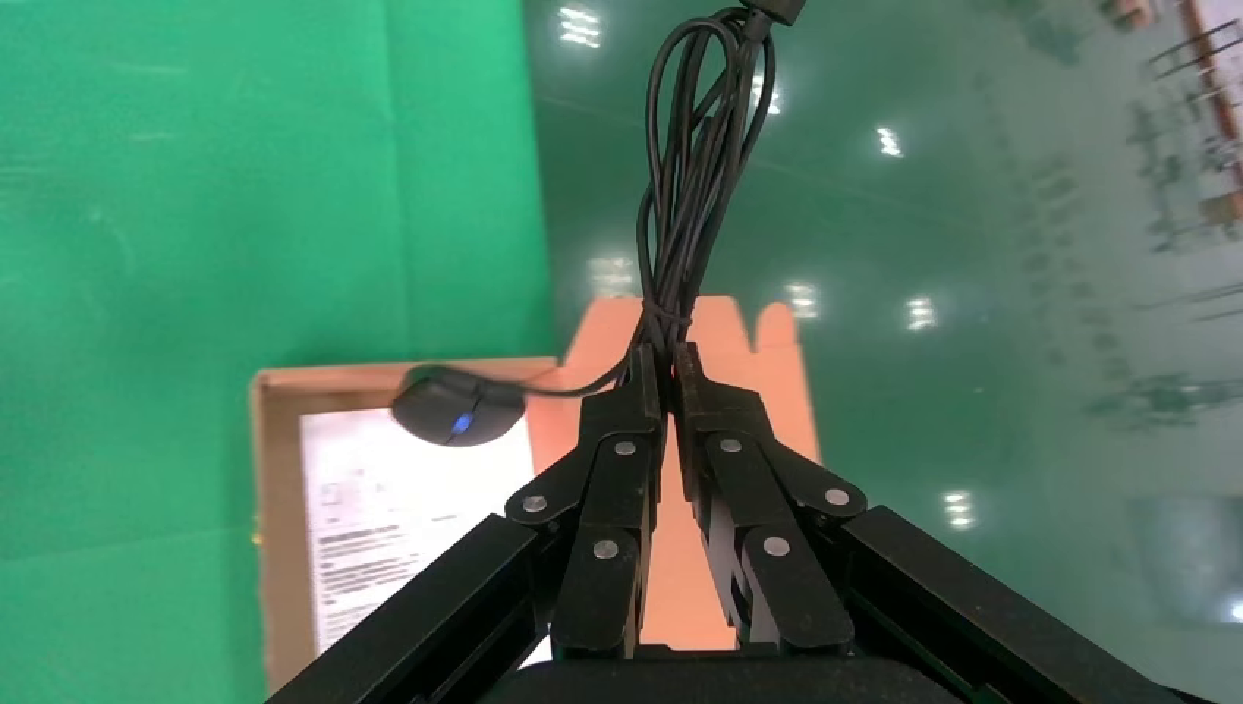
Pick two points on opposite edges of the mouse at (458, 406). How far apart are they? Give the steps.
True span ≈ 4.4 cm
Edges: (447, 444), (468, 374)
Span in pixels = √((468 − 447)² + (444 − 374)²) = 73 px
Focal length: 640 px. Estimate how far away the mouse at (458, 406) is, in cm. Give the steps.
Distance = focal length × true span / span in pixels = 640 × 4.4 / 73 = 38.6 cm
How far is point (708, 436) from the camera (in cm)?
11.9
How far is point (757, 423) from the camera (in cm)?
12.4
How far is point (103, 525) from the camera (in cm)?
30.9
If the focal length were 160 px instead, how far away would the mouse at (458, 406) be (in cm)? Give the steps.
Distance = focal length × true span / span in pixels = 160 × 4.4 / 73 = 9.6 cm
